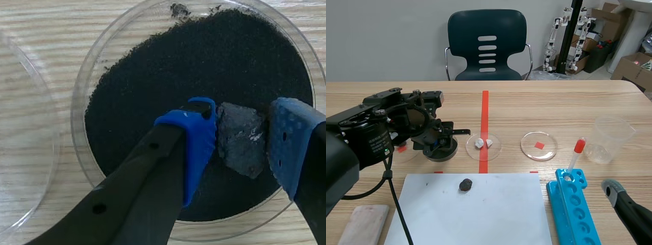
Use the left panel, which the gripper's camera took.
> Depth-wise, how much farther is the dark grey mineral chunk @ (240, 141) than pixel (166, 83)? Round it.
0.02 m.
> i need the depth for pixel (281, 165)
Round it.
0.14 m.
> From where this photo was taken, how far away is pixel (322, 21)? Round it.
0.12 m.
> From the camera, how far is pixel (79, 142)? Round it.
0.13 m.
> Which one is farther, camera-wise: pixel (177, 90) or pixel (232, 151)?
Pixel (232, 151).
